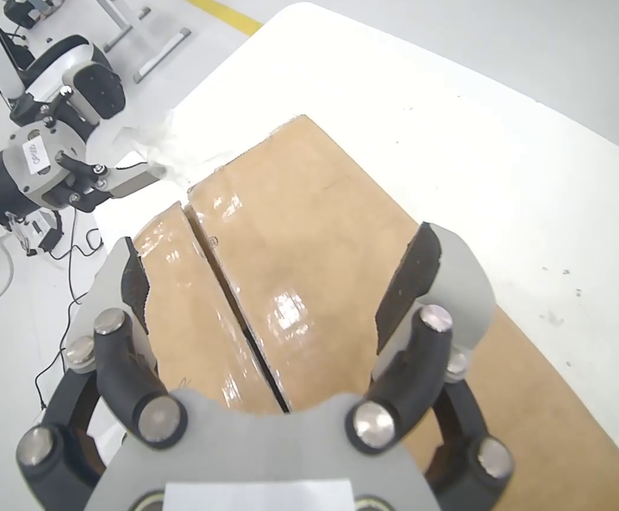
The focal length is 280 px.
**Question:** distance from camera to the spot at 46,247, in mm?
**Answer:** 1311 millimetres

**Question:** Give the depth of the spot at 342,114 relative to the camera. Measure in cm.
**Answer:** 39.8 centimetres

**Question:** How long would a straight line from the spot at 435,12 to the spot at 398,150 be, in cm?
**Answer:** 123.6 centimetres

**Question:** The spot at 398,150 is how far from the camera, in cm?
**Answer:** 36.2 centimetres

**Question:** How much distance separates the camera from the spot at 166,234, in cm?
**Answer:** 21.0 centimetres

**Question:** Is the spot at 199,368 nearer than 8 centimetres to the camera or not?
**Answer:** no

